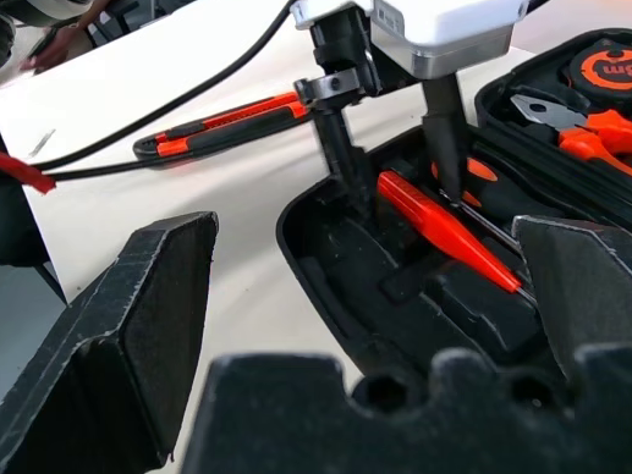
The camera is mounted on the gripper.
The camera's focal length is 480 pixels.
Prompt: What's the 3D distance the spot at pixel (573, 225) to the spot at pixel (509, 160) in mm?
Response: 199 millimeters

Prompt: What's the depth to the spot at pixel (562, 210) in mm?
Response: 238 millimeters

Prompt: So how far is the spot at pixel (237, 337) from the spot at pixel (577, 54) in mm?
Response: 287 millimeters

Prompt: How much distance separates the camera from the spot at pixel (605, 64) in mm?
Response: 296 millimeters

